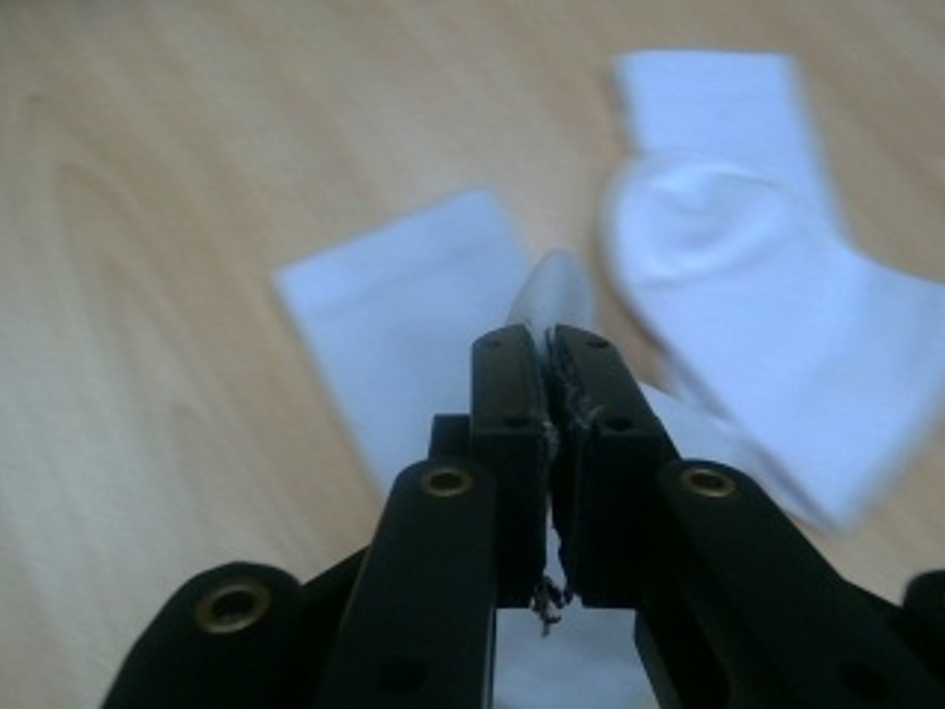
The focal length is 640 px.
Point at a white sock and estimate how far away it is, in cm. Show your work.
Location: (822, 347)
Endpoints: (632, 110), (914, 448)
Span in the image = sqrt((914 - 632)^2 + (448 - 110)^2) = 440 px
Actual span ≈ 14.5 cm
Distance = focal length * actual span / span in the image = 640 * 14.5 / 440 = 21.1 cm
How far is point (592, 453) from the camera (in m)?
0.077
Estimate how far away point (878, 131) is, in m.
0.246
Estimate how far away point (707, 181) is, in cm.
22.4
